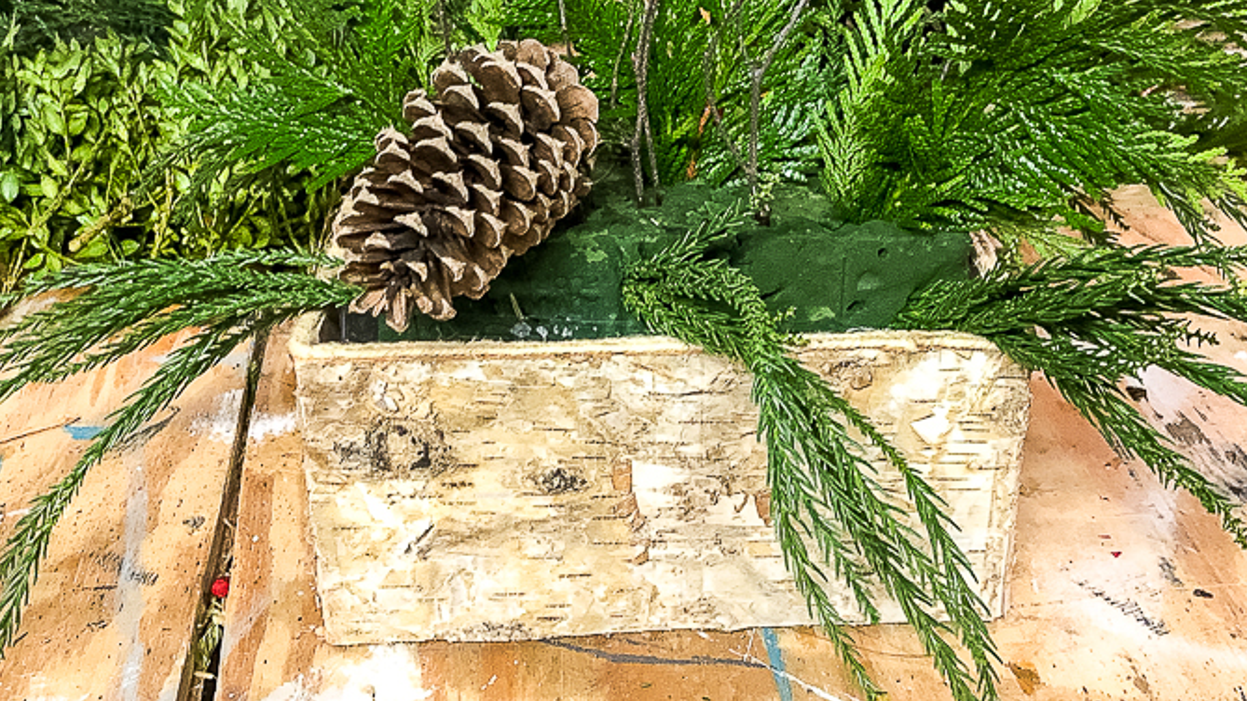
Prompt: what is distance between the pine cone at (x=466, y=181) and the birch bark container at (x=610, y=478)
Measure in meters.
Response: 0.130 meters.

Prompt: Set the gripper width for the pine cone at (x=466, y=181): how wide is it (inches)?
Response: 2.7 inches.

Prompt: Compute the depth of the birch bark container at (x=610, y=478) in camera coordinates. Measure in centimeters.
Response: 74.2 centimeters.

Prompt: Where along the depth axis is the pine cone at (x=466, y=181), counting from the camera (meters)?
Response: 0.715 meters.

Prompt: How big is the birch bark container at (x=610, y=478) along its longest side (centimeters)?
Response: 27.7 centimeters.

